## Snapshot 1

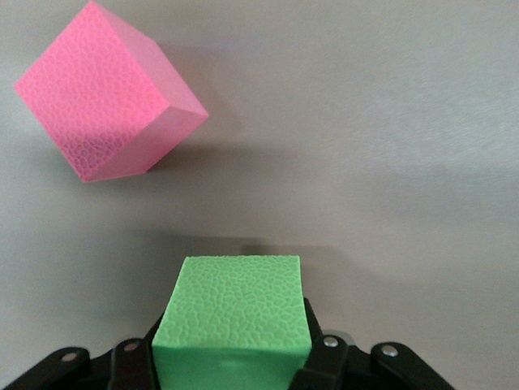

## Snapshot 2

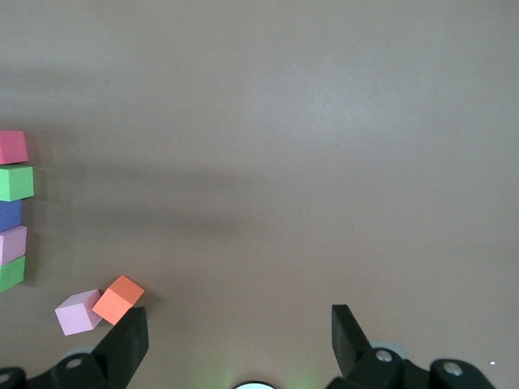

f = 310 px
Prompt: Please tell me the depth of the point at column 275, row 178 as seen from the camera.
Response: Close to 0.610 m.

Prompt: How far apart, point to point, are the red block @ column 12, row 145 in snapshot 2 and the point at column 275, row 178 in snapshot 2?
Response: Roughly 0.507 m.

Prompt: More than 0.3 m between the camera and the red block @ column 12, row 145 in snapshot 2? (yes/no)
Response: yes

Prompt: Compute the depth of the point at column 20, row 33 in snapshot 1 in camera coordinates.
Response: 0.214 m, roughly.

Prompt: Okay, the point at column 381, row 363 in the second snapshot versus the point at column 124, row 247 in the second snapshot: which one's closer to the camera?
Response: Should be the point at column 381, row 363 in the second snapshot.

